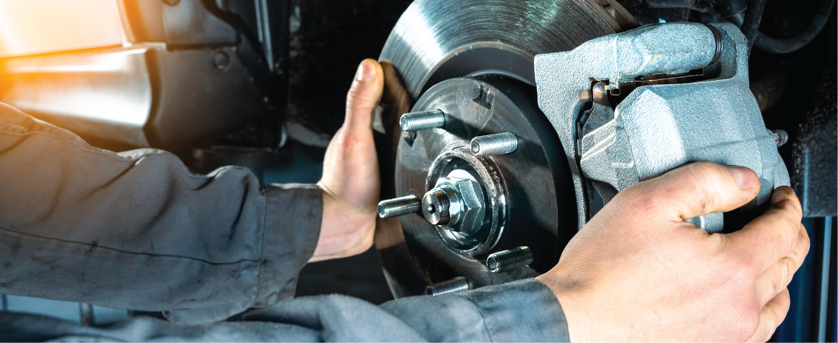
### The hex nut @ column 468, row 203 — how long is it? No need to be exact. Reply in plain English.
Estimated 5 cm.

